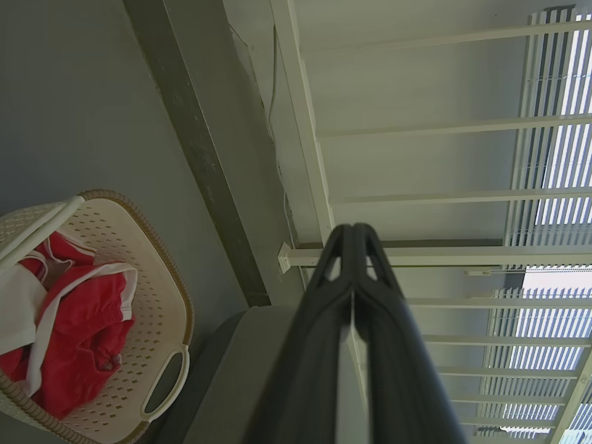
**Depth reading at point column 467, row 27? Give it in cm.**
79.8 cm

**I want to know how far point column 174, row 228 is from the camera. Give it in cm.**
78.4 cm

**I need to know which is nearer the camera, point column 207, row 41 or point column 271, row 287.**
point column 207, row 41

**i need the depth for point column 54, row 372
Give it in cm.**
46.1 cm

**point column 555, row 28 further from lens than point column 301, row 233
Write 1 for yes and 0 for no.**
0

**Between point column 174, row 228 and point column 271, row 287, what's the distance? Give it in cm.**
39.2 cm

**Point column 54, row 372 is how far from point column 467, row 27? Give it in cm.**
102.3 cm

